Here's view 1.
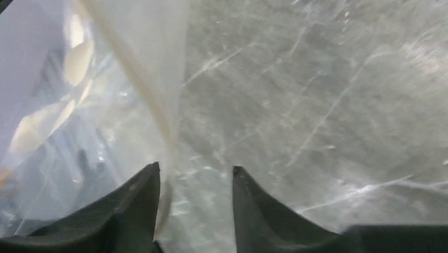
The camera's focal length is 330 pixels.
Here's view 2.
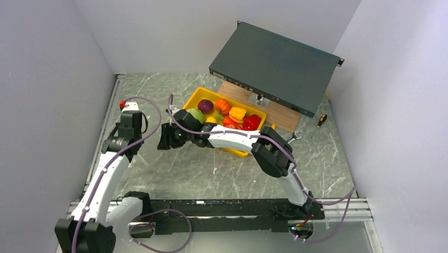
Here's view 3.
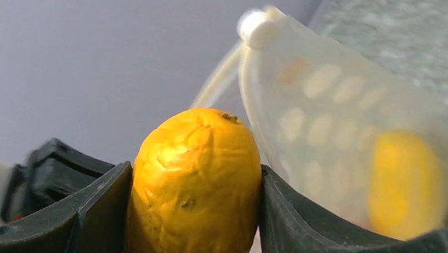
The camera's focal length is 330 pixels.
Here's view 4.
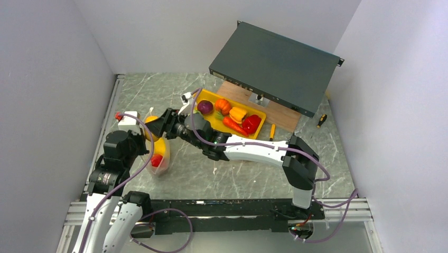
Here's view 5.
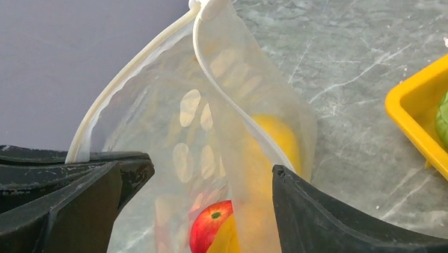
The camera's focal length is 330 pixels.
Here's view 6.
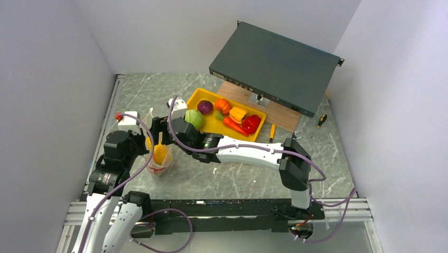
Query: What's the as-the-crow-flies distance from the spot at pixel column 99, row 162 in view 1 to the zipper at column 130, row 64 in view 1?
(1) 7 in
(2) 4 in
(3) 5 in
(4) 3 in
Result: 3
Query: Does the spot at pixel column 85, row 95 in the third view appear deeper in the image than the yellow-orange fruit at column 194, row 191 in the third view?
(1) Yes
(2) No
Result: 1
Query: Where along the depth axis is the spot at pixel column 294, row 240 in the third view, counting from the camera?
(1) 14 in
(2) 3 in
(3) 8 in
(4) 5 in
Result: 2
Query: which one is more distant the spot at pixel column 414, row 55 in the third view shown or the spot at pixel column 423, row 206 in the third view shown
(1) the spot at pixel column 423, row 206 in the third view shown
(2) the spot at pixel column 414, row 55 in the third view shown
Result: 2
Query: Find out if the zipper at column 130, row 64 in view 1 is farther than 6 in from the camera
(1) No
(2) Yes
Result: 2
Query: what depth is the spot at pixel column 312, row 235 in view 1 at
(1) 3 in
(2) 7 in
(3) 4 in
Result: 1
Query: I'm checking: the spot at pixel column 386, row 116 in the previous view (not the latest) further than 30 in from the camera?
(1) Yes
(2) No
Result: 2
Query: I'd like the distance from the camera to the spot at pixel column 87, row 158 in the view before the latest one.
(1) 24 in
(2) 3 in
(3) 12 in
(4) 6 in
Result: 4
